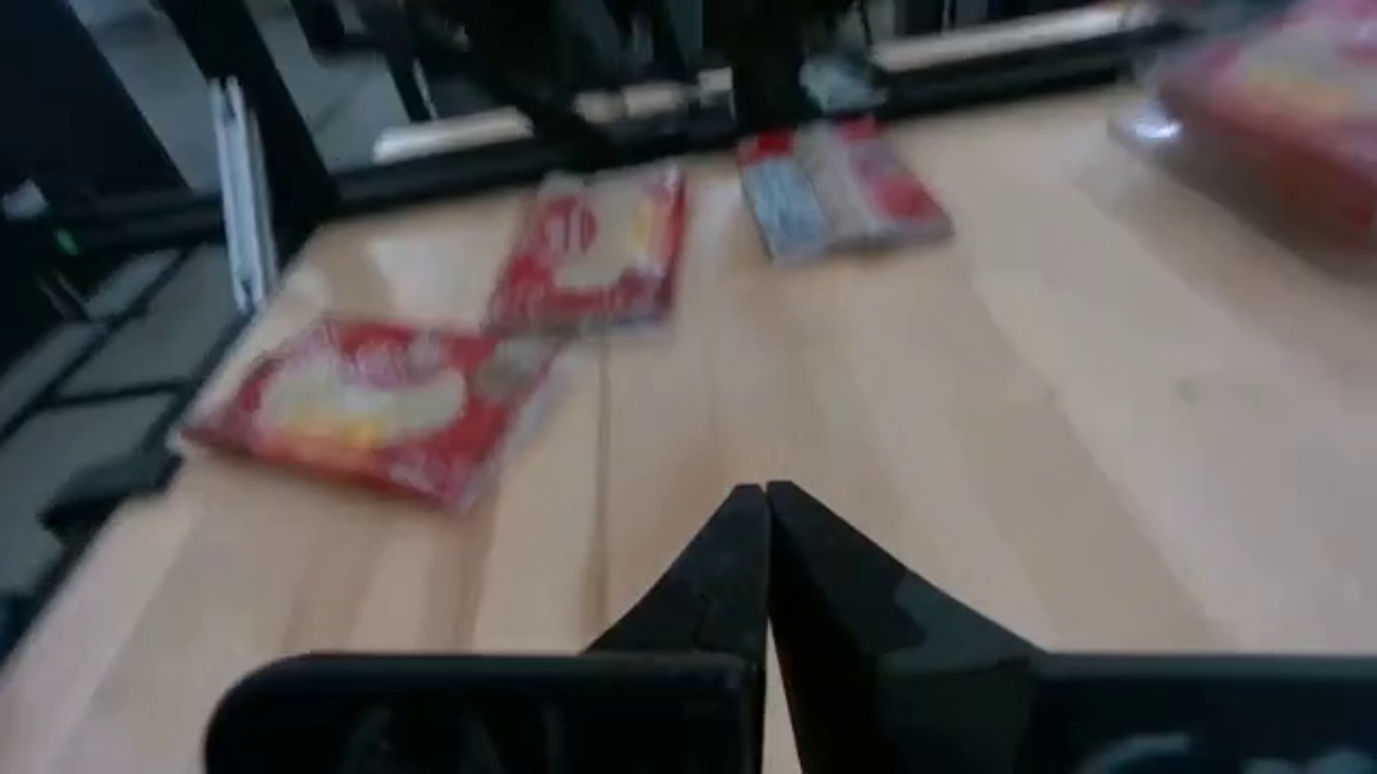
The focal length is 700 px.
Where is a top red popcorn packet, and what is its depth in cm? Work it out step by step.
Position in the image: (590, 267)
Edges: (507, 260), (683, 240)
Apparent span = √((683 - 507)² + (260 - 240)²) = 177 px
Physical span ≈ 10.4 cm
Depth = focal length · physical span / apparent span = 700 · 10.4 / 177 = 41.1 cm
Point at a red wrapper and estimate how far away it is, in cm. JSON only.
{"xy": [1270, 93], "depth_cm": 34.1}
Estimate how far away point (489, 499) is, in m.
0.285
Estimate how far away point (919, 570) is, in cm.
23.2
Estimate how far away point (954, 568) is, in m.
0.230
